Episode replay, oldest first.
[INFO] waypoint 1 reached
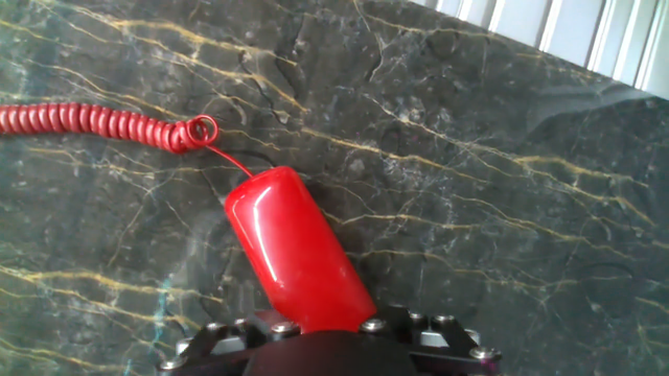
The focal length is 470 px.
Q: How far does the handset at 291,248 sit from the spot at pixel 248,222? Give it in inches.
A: 1.0 in
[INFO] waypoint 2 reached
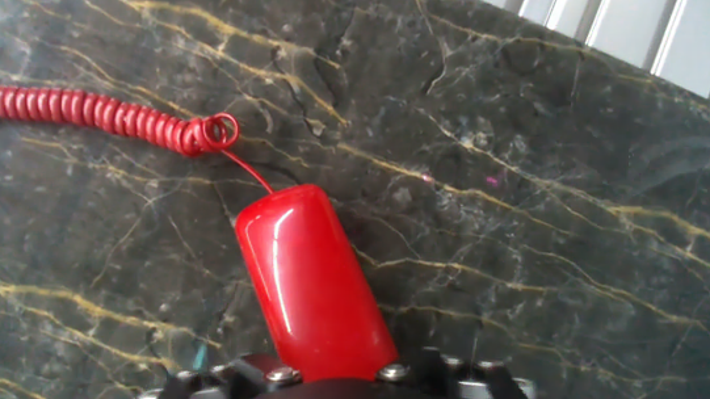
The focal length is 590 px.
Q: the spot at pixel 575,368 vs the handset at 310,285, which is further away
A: the spot at pixel 575,368
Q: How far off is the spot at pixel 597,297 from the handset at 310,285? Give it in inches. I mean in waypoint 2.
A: 6.5 in
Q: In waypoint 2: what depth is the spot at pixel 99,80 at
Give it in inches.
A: 11.1 in
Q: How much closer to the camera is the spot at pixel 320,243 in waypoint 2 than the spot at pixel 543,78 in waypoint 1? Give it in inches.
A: 3.8 in
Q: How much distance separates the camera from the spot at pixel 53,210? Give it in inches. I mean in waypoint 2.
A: 10.9 in
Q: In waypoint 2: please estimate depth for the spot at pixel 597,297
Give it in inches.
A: 11.9 in
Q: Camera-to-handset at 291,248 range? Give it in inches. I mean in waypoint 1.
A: 9.9 in
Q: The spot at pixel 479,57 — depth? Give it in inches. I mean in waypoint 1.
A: 12.1 in
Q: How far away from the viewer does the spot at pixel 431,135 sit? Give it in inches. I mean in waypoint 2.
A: 11.7 in
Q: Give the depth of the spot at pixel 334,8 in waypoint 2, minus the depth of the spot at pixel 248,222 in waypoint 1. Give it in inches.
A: 1.8 in
